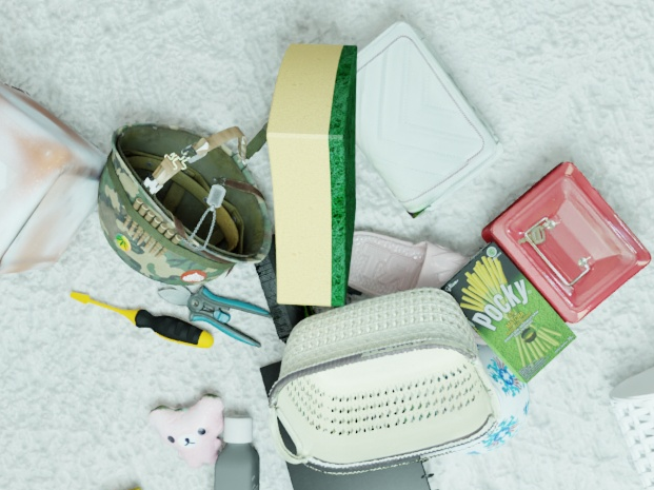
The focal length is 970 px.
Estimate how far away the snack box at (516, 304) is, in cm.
111.7
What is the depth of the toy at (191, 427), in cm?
122.6
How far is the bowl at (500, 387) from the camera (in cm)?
118.3
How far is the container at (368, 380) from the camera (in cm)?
108.9
